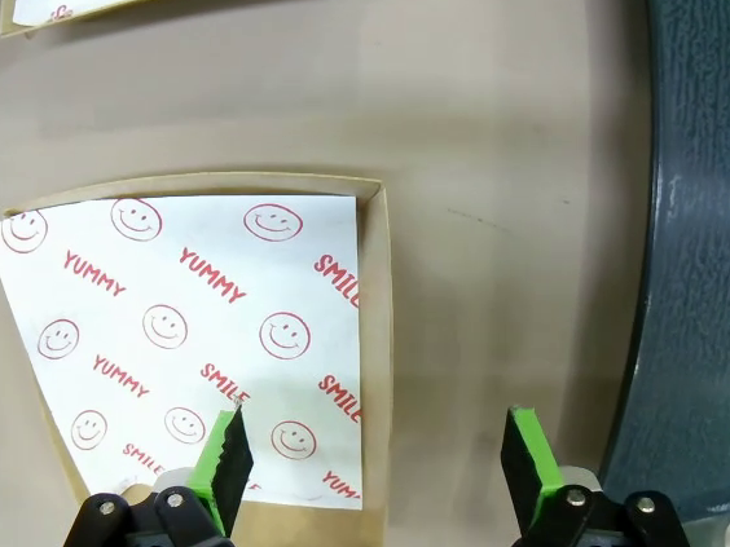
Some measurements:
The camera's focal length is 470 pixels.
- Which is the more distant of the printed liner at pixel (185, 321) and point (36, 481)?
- Point (36, 481).
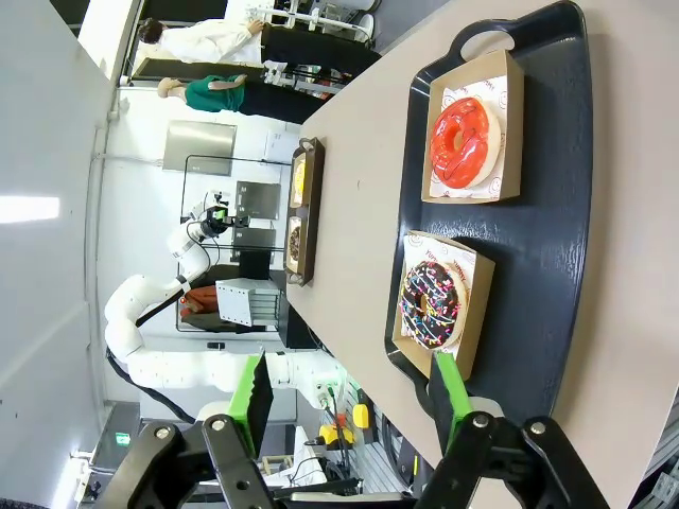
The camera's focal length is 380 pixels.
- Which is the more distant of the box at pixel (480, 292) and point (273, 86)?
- Point (273, 86).
